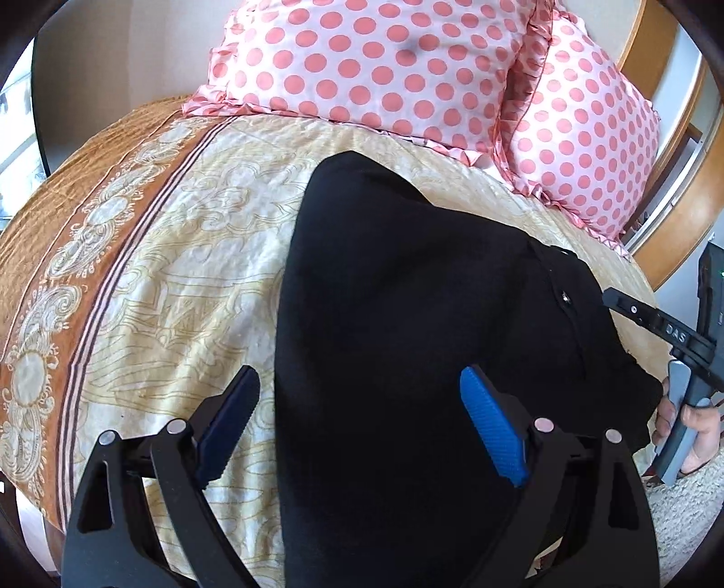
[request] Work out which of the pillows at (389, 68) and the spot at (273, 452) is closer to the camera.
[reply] The spot at (273, 452).
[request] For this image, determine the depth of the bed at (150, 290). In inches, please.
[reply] 5 in.
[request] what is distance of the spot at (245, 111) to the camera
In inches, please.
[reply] 12 in.
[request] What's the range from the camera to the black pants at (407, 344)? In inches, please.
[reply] 5 in.
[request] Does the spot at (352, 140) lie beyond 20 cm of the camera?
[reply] Yes.
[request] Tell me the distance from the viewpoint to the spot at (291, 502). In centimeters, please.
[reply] 9 cm.
